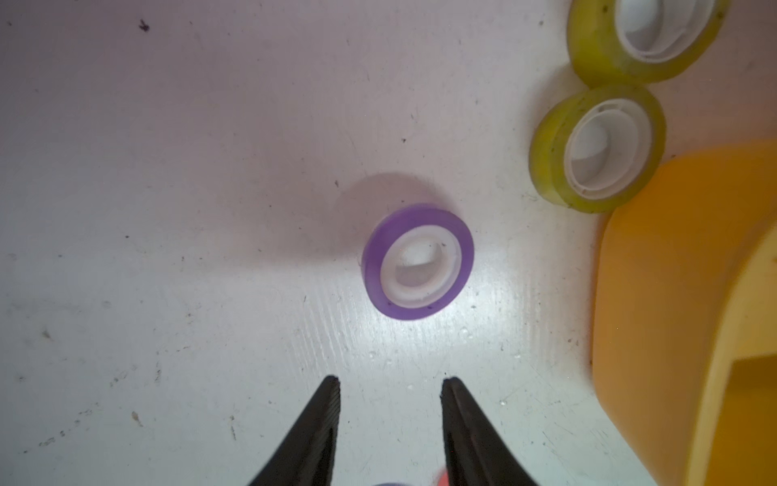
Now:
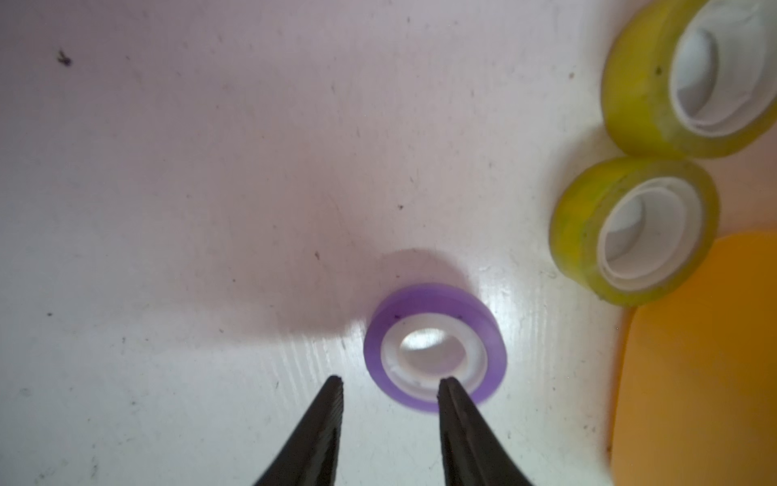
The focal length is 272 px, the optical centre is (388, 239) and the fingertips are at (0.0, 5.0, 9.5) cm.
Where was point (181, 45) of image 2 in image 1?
[231, 10]
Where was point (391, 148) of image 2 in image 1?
[395, 89]
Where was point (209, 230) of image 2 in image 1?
[250, 163]
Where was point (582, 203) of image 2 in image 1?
[550, 127]
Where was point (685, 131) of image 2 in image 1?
[631, 59]
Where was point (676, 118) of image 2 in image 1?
[623, 48]
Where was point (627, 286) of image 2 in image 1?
[593, 196]
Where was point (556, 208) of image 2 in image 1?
[533, 138]
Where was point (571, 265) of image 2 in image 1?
[547, 187]
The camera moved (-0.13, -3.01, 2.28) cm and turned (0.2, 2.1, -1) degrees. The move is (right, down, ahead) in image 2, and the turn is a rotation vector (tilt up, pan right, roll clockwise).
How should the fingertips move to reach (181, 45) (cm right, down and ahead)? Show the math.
Same point in image 1: (231, 10)
Lens distortion: small
Without the rotation = (231, 10) rotated by (-0.2, -2.1, 1) degrees = (222, 4)
Parallax in x = 222 − 181 = 41 px
Pixels from centre = 222 − 388 = -166 px
Depth = (focal length × move right − pixels from centre × move ahead) / parallax = (272 × (-0.13) − (-166) × 2.28) / 41 = (-35.36 − (-378.48)) / 41 = 343.12 / 41 = 8.4 cm
Right of the camera ≈ -6.4 cm
Down from the camera ≈ -5.6 cm
Offset = (right, down, depth) − fingertips = (-6.4, -5.6, 8.4) − (0.0, 5.0, 9.5) = (-6.4, -10.6, -1.1) cm
Between the fingers? no
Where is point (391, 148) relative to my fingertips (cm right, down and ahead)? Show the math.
Same point in image 1: (395, 89)
Lens distortion: small, but non-square pixels can throw off triangulation
Depth ≈ 9.4 cm
Right of the camera = (x − centre x) × depth / focal length = (391 − 388) × 9.4 / 272 = 0.1 cm
Down from the camera = (y − centre y) × depth / focal length = (148 − 239) × 9.4 / 272 = -3.1 cm
Offset = (right, down, depth) − fingertips = (0.1, -3.1, 9.4) − (0.0, 5.0, 9.5) = (0.1, -8.1, -0.1) cm
Between the fingers? no
